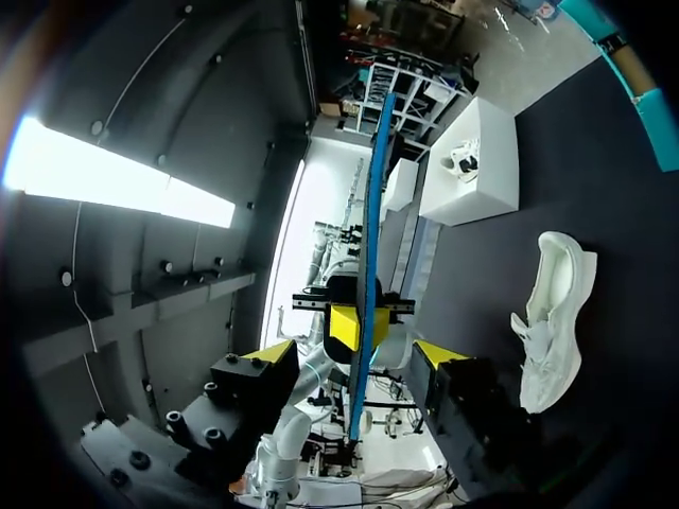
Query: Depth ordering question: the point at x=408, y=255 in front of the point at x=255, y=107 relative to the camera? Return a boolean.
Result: True
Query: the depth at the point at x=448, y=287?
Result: 73 centimetres.
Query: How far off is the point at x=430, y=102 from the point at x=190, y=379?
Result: 687 centimetres.
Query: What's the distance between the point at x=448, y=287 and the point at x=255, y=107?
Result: 436 centimetres.
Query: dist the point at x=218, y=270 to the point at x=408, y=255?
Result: 355 centimetres.
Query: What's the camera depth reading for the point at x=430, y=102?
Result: 322 centimetres.
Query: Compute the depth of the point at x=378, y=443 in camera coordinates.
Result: 253 centimetres.
